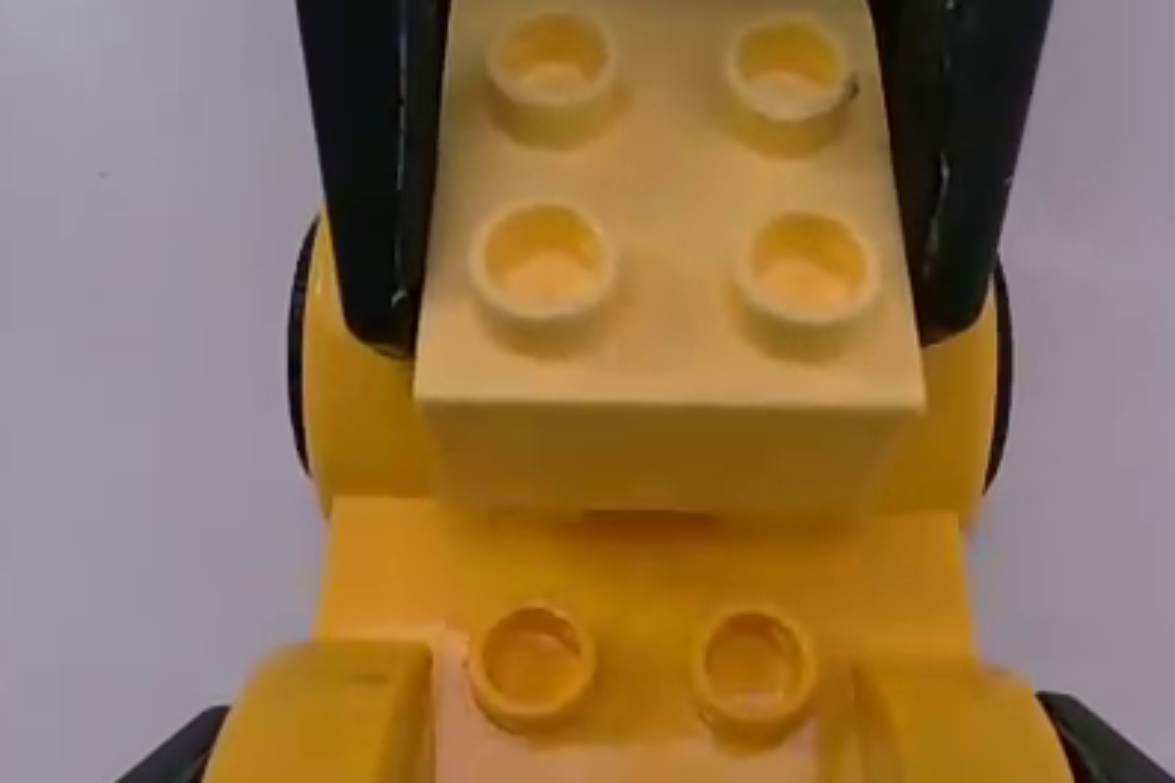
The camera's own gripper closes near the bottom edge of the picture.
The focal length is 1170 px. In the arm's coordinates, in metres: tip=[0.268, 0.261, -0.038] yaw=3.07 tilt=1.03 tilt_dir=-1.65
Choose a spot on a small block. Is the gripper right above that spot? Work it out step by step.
Small block: pixel (666, 336)
Going straight down, the gripper lands at: (641, 772)
Gap right in the image ≈ 0.002 m
Gap up in the image ≈ 0.019 m
Image right, in the arm's axes = (cos(yaw), sin(yaw)) = (cos(3.07), sin(3.07)) = (-0.997, 0.072)
Image up, in the arm's axes = (-sin(yaw), cos(yaw)) = (-0.072, -0.997)
Move = gap right * image right + gap up * image up = 0.002 * (-0.997, 0.072) + 0.019 * (-0.072, -0.997) = (-0.003, -0.019) m
Goal = tip + move = (0.268, 0.261) + (-0.003, -0.019) = (0.265, 0.242) m
Distance to move = sqrt((-0.003)^2 + (-0.019)^2) = 0.019 m
Lined up (within 0.02 m)? 0.019 < 0.02, so yes
